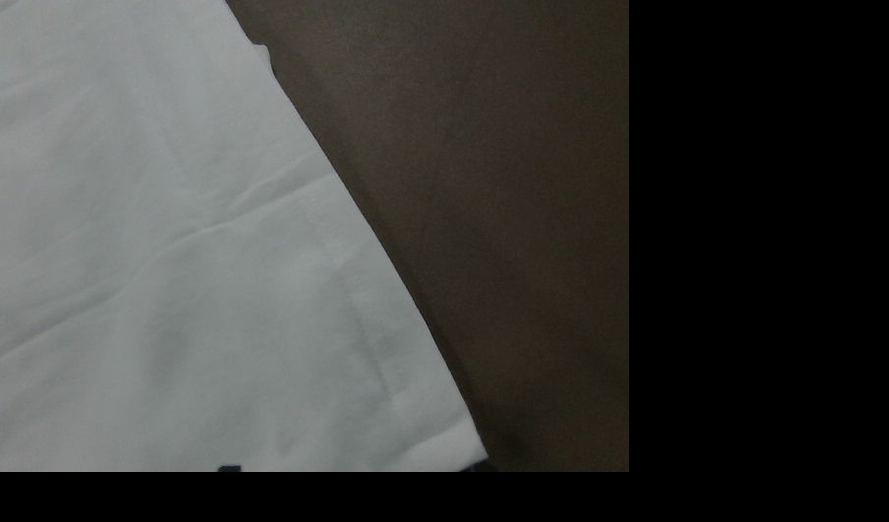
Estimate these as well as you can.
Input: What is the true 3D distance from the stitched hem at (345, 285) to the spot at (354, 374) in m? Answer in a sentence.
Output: The real-world distance between the stitched hem at (345, 285) and the spot at (354, 374) is approximately 0.03 meters.
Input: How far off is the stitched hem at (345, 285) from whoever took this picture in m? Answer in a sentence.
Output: Looking through the camera, the stitched hem at (345, 285) is about 0.18 meters away.
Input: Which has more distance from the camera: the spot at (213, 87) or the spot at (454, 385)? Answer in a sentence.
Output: In this photo, of the spot at (454, 385) and the spot at (213, 87), the more distant one is the spot at (213, 87).
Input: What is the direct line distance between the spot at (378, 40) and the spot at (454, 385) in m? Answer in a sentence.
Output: The direct distance between the spot at (378, 40) and the spot at (454, 385) works out to 0.16 meters.
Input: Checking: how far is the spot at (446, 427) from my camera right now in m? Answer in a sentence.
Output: Judging by eye, the spot at (446, 427) is 0.16 meters from the camera.
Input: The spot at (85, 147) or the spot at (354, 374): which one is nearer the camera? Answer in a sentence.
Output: Of the spot at (85, 147) and the spot at (354, 374), the shallower in depth is the spot at (354, 374).
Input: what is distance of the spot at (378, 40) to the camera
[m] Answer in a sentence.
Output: Measured from the camera, the spot at (378, 40) is 0.22 meters away.
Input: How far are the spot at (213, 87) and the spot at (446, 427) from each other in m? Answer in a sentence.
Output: Going straight from the spot at (213, 87) to the spot at (446, 427) covers 0.19 meters.
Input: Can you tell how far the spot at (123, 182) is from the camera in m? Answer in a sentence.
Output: The spot at (123, 182) lies at roughly 0.23 meters from the camera.
